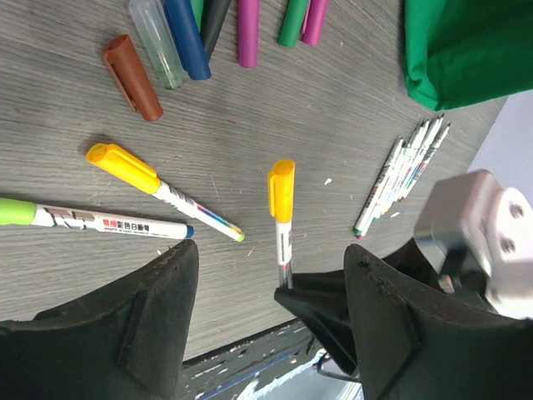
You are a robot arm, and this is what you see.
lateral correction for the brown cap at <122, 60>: left
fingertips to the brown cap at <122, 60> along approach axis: 7cm
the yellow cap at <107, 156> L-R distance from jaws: 8cm to the left
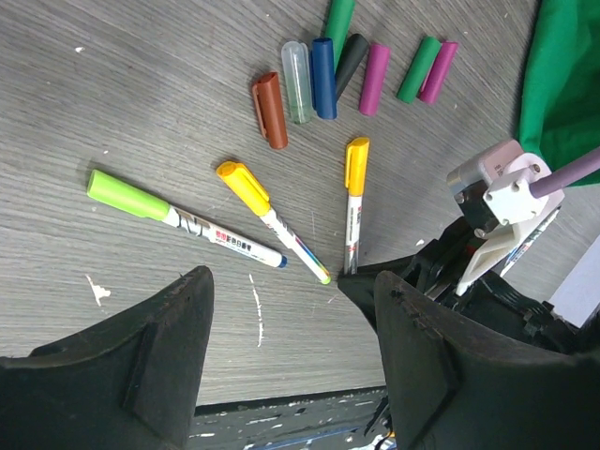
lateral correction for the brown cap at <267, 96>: left
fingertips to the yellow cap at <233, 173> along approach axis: 8cm
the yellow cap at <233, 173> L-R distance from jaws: 3cm to the left
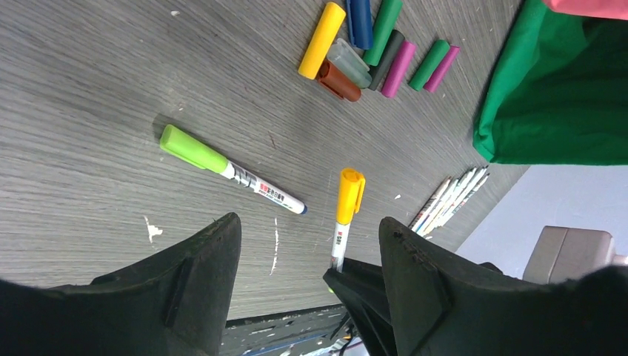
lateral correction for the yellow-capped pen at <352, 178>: right
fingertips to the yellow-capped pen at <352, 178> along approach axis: 3cm
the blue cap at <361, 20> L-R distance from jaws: 3cm to the right
